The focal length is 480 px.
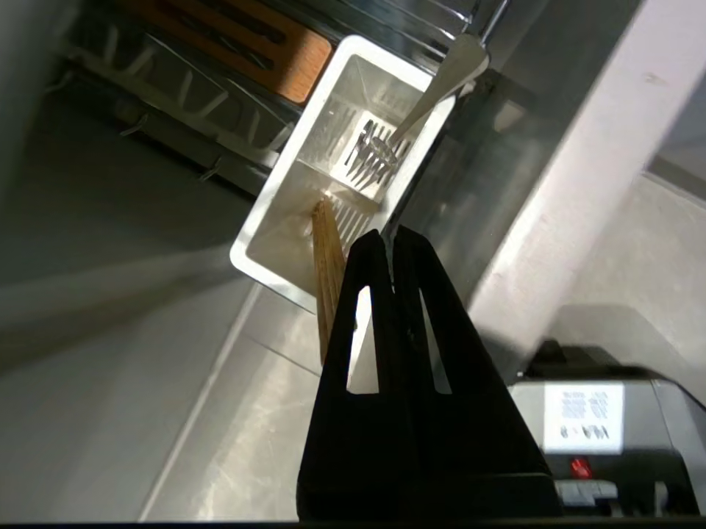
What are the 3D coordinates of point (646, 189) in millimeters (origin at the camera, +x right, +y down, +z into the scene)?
(516, -134, 847)

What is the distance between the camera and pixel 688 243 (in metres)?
0.849

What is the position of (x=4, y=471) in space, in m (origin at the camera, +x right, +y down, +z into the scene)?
(-0.165, 0.098, 0.221)

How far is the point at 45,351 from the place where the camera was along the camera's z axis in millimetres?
220

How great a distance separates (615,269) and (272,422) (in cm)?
70.9

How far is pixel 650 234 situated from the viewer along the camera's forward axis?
2.793ft

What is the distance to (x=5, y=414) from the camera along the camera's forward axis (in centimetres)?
20.7

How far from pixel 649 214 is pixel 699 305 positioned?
19.5cm

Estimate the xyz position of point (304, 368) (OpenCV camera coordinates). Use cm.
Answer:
(-9.8, 20.1, 92.7)

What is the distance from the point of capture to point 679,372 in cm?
89.3

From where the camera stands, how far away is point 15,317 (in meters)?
0.197

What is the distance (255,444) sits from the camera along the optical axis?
3.145 feet

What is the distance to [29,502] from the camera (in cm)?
24.8

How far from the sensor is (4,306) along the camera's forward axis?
7.50 inches
